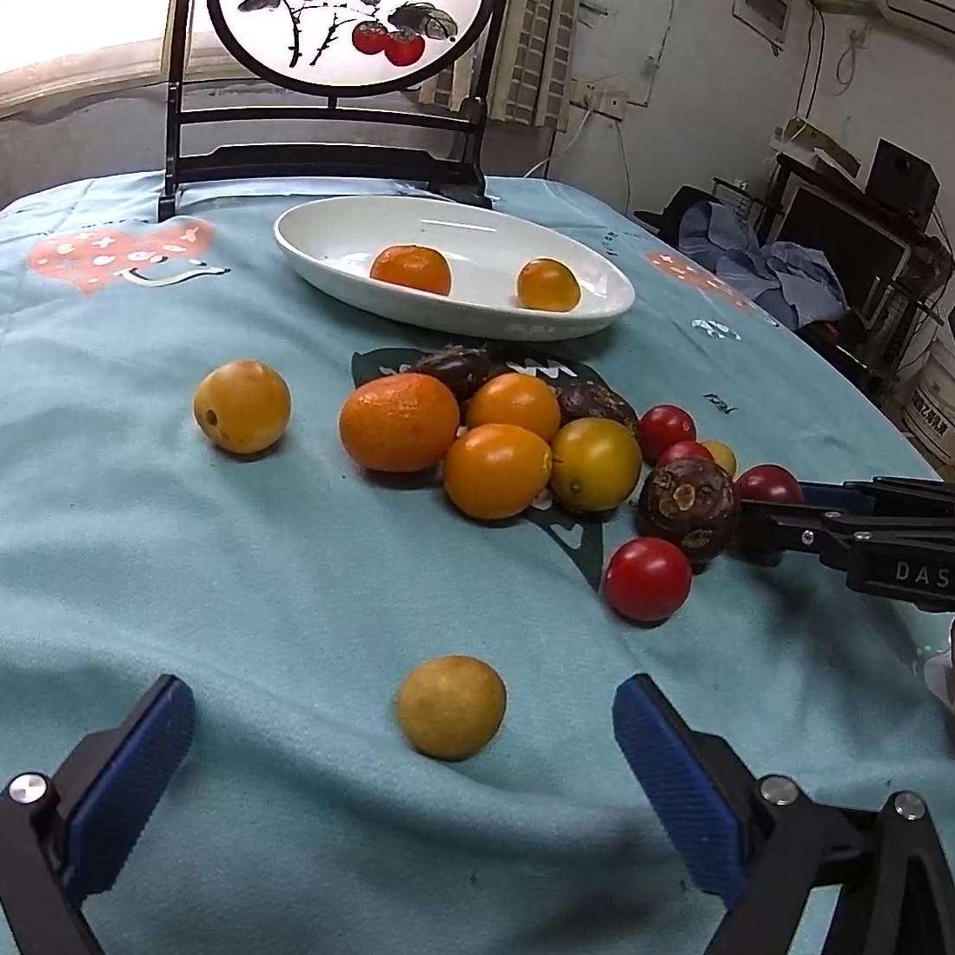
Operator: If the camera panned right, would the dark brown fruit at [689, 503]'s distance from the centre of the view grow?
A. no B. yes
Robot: A
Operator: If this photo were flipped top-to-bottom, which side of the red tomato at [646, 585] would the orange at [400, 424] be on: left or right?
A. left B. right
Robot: A
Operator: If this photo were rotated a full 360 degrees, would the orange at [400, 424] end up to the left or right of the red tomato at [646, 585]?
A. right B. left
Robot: B
